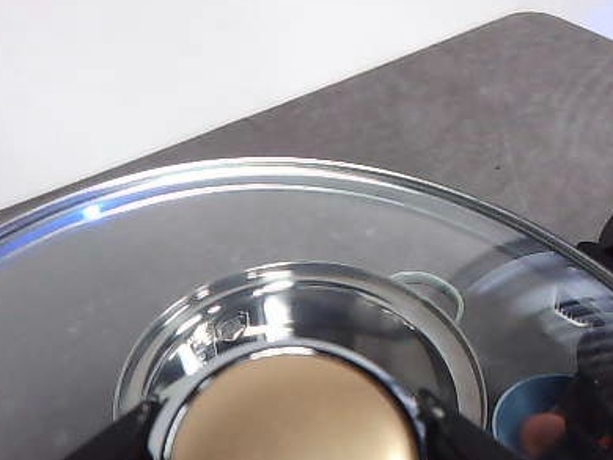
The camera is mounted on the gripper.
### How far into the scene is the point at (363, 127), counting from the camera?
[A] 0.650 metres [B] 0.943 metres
[B]

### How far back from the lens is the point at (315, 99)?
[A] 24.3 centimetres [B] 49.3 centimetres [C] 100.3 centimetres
[C]

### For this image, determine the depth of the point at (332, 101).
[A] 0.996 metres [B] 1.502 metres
[A]

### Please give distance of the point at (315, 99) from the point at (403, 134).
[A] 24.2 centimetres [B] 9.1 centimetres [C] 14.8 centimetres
[C]

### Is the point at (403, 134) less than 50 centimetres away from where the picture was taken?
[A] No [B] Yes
[A]

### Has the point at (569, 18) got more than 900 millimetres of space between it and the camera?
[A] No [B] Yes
[B]

